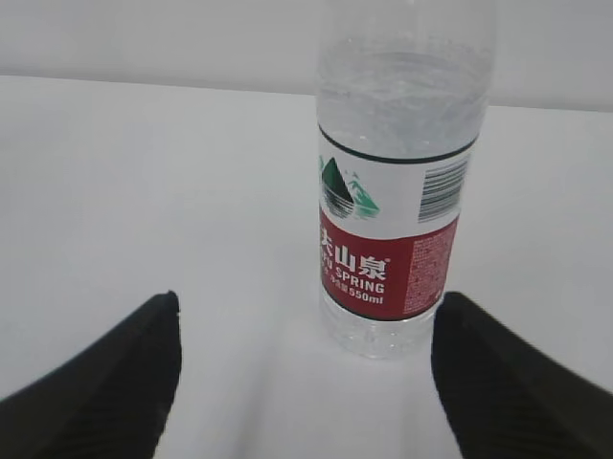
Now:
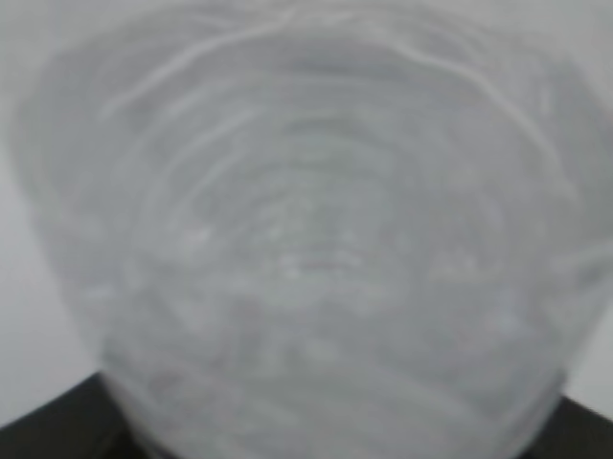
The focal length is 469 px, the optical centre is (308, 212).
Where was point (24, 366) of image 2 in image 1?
[215, 232]
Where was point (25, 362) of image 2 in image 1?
[215, 230]
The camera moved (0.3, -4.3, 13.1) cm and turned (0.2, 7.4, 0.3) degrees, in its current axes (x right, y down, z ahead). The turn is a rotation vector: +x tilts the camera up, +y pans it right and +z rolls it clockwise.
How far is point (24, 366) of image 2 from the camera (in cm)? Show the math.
Same point in image 1: (215, 232)
Lens distortion: small
With the camera's turn undone = (215, 232) rotated by (-0.2, -7.4, -0.3) degrees = (150, 235)
Shift in y = 235 - 366 = -131 px
Pixels from centre = 235 - 212 = 23 px
Depth = (focal length * move down - pixels from centre * move ahead) / shift = (469 * (-4.3) - 23 * 13.1) / (-131) = (-2016.7 - 301.3) / (-131) = -2318 / (-131) = 17.7 cm
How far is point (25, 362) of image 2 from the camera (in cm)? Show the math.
Same point in image 1: (215, 230)
Lens distortion: small
With the camera's turn undone = (215, 230) rotated by (-0.2, -7.4, -0.3) degrees = (150, 233)
Shift in y = 233 - 362 = -129 px
Pixels from centre = 233 - 212 = 21 px
Depth = (focal length * move down - pixels from centre * move ahead) / shift = (469 * (-4.3) - 21 * 13.1) / (-129) = (-2016.7 - 275.1) / (-129) = -2291.8 / (-129) = 17.8 cm
